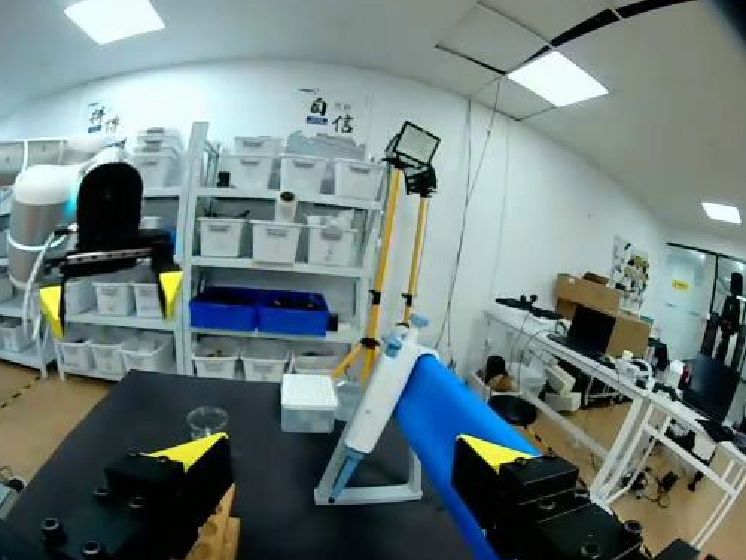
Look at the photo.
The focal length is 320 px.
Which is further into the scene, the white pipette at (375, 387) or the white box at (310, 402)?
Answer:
When the white pipette at (375, 387) and the white box at (310, 402) are compared by camera distance, the farther is the white box.
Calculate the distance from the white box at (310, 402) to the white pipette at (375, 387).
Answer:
The segment joining the white box at (310, 402) and the white pipette at (375, 387) has a length of 31.4 centimetres.
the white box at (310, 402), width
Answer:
The width of the white box at (310, 402) is 10.9 centimetres.
